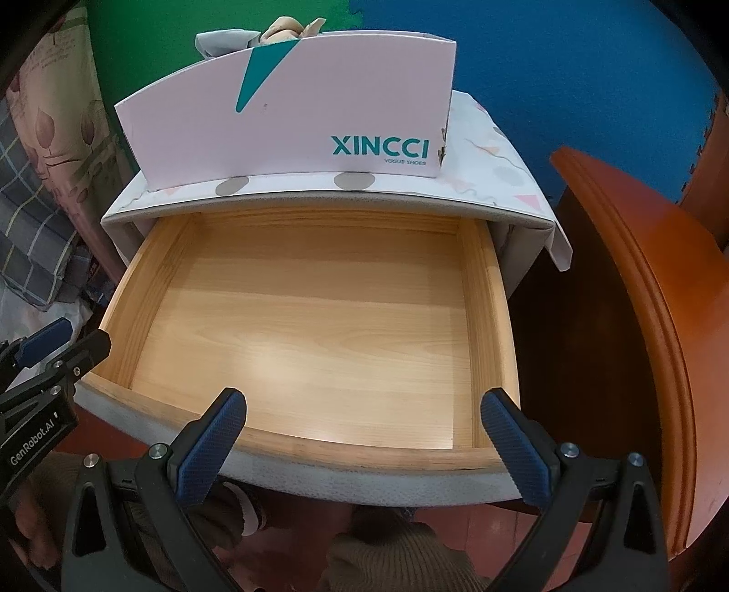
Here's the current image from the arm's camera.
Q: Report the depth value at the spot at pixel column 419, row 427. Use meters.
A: 0.241 meters
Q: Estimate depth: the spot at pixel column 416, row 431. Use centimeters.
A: 24.0 centimeters
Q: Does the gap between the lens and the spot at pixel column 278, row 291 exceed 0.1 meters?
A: yes
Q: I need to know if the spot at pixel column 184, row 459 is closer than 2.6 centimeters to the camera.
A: no
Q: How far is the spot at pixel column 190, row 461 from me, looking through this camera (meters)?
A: 0.061 meters
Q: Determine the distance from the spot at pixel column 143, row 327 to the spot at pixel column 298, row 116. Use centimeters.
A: 30.4 centimeters
